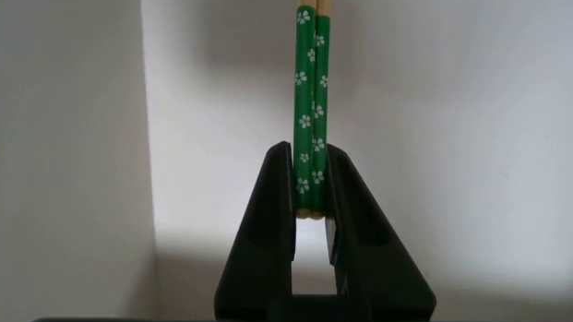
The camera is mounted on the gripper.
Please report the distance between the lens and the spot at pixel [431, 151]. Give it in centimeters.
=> Approx. 18 cm
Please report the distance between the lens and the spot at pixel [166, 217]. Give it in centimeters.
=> Approx. 22 cm
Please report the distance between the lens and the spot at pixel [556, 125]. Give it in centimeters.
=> Approx. 16 cm
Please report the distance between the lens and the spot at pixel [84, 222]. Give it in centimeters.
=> Approx. 15 cm
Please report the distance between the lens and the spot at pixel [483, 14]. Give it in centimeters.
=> Approx. 15 cm
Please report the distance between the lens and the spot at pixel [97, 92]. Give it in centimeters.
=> Approx. 14 cm
